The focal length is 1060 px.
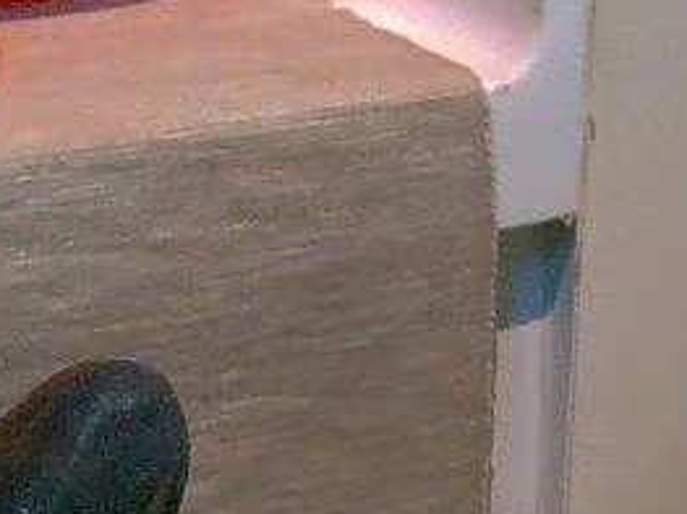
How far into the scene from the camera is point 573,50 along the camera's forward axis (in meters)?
0.241

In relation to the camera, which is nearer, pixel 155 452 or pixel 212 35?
pixel 155 452

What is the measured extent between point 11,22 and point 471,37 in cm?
14.7

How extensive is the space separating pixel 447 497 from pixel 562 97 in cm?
11.4

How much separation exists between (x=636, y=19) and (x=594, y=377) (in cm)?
9.7

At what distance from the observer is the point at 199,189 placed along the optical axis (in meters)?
0.223

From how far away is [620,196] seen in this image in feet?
0.859

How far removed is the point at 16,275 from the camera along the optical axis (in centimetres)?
21.9

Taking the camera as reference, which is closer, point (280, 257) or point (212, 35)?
point (280, 257)

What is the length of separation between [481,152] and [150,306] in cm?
8.1

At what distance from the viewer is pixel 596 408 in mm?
289

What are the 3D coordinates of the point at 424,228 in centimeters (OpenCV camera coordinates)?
(1.9, -0.6, 24.3)

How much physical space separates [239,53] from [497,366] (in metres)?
0.104

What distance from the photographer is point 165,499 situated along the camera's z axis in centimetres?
9.7

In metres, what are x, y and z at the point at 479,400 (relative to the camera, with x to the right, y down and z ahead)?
(0.036, 0.037, 0.272)

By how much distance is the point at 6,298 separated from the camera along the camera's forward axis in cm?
22.0

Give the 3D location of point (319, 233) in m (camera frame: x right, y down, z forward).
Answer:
(-0.004, -0.005, 0.235)

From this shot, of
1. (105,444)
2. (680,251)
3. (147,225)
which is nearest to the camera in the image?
(105,444)

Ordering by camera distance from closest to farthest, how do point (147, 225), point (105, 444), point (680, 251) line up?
1. point (105, 444)
2. point (147, 225)
3. point (680, 251)

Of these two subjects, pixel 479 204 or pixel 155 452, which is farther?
pixel 479 204

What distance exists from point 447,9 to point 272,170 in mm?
76

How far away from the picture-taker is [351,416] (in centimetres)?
26.1

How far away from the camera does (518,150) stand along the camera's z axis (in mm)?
245
